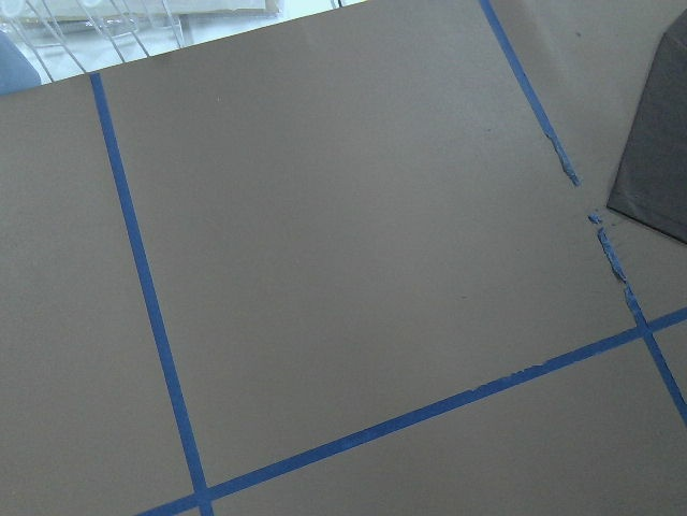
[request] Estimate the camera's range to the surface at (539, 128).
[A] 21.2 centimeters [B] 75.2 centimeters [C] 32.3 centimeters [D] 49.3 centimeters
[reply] [D]
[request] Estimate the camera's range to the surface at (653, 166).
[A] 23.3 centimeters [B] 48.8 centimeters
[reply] [B]
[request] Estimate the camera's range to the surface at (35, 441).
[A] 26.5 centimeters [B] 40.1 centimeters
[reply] [B]
